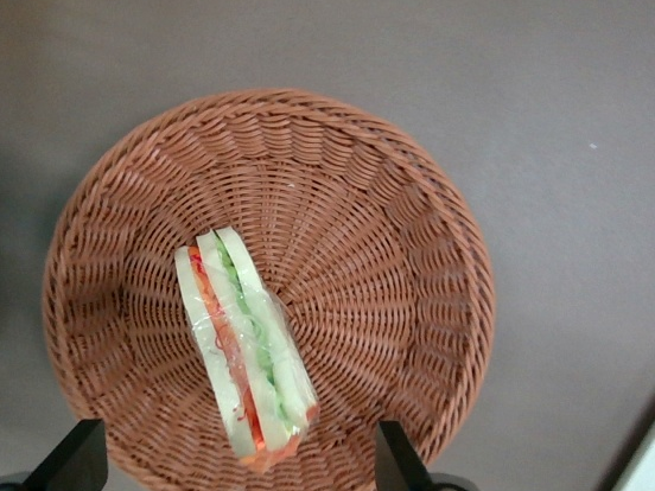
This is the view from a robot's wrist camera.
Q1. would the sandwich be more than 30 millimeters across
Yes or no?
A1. yes

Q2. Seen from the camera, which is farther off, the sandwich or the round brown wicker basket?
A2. the round brown wicker basket

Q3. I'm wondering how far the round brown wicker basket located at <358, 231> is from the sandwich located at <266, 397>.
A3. around 140 millimeters

